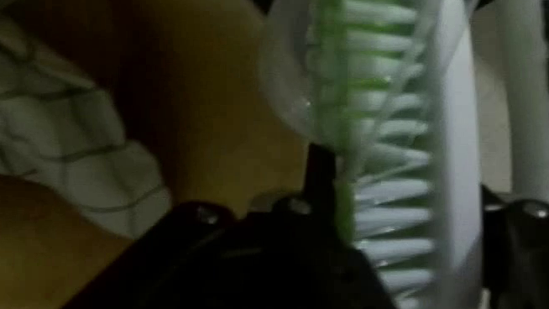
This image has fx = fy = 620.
distant one of the point at (385,149), the point at (162,118): point at (162,118)
distant one of the point at (7,46), the point at (410,175): point at (7,46)
distant one of the point at (236,60), the point at (167,130): point at (167,130)
3D distance between the point at (7,46) and the point at (167,130) (centimetres): 10.4
